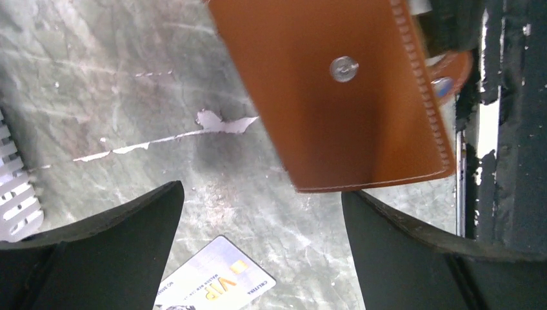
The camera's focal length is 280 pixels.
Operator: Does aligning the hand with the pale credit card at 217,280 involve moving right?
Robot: No.
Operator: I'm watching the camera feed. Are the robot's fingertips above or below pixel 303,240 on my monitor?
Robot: Above.
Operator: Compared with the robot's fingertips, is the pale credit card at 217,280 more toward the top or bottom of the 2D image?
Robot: Bottom.
